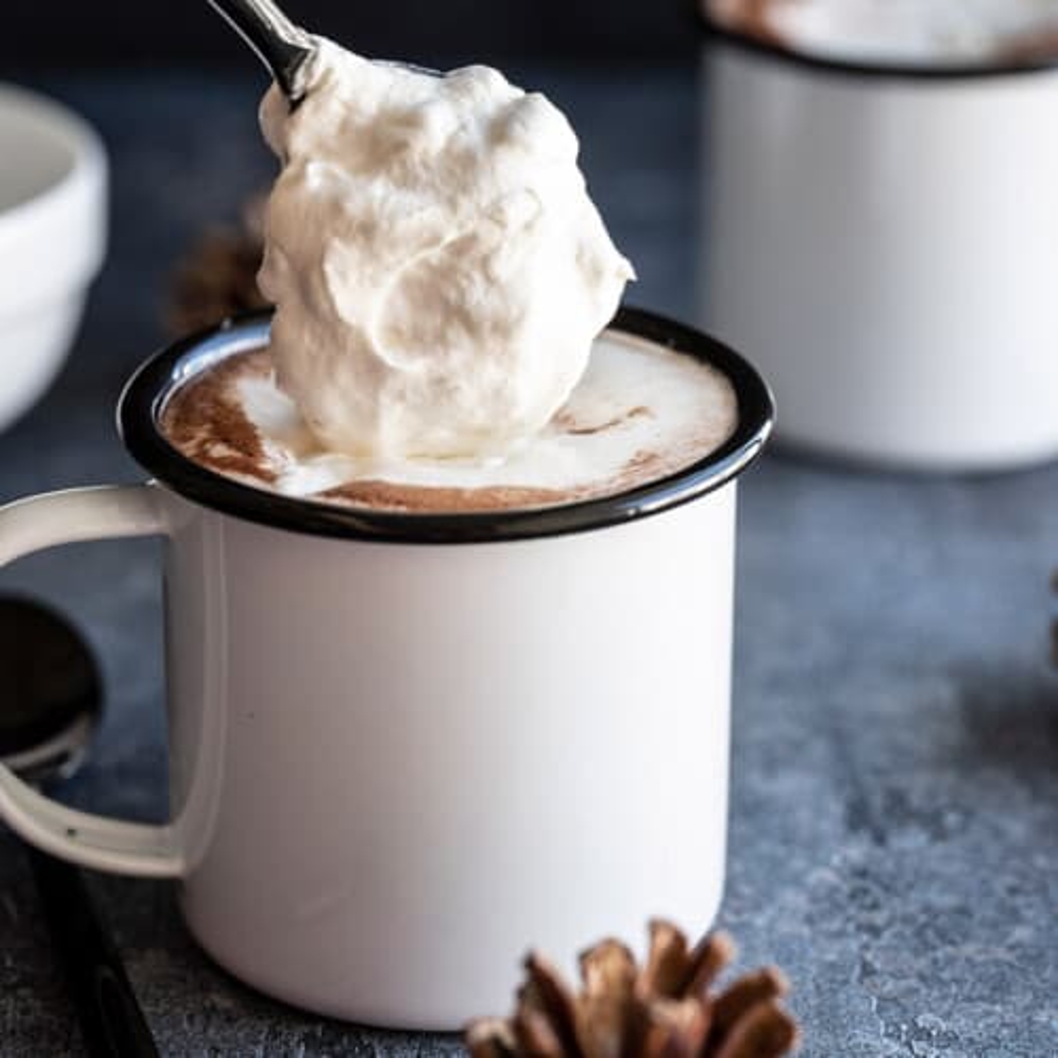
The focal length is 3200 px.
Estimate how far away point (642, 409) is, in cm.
45.4
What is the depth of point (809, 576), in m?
0.59
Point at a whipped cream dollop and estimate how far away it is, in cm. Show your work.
Location: (430, 257)
Endpoints: (388, 66), (472, 451)
Span in the image = √((472 - 388)² + (451 - 66)²) = 394 px
Physical span ≈ 5.3 cm
Distance from the camera = focal length · physical span / span in the image = 3200 · 5.3 / 394 = 43.0 cm
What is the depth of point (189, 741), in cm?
44.1
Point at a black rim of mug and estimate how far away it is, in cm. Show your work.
Location: (430, 525)
Endpoints: (125, 443), (760, 449)
Span in the image = √((760 - 125)² + (449 - 443)²) = 635 px
Physical span ≈ 8.4 cm
Distance from the camera = focal length · physical span / span in the image = 3200 · 8.4 / 635 = 42.3 cm
